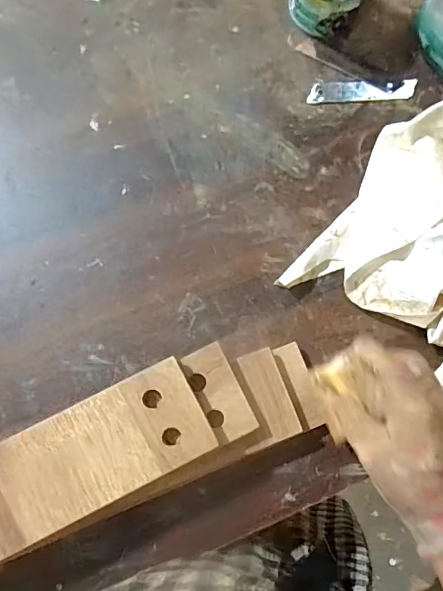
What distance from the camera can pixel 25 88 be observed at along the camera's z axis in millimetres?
459

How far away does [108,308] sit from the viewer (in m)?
0.422

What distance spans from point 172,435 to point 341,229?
23.3 centimetres

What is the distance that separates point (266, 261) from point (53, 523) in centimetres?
27.2

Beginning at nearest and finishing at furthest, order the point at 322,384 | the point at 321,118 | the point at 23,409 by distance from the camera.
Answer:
the point at 322,384
the point at 23,409
the point at 321,118

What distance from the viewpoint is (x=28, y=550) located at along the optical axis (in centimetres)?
32.9

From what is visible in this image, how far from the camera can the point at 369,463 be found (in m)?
0.308

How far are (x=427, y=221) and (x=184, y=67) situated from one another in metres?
0.255

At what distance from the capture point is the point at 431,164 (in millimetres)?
405

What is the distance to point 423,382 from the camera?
1.035ft

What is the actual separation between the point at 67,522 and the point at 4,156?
1.021 ft

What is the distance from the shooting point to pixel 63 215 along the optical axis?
0.437 metres

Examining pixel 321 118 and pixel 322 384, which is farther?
pixel 321 118

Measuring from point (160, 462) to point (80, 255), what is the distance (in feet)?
0.645

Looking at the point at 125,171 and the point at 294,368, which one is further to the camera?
the point at 125,171

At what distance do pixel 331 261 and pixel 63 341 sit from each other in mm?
245

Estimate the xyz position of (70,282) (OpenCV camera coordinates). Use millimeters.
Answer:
(-128, -7, 427)

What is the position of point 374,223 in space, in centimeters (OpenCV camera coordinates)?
(13.8, -6.2, 41.8)

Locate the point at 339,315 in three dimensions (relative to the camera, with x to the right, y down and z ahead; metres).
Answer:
(0.108, 0.020, 0.415)

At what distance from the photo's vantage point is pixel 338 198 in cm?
43.2

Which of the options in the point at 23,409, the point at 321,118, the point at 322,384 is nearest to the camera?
the point at 322,384

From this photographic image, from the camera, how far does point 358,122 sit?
1.458 ft
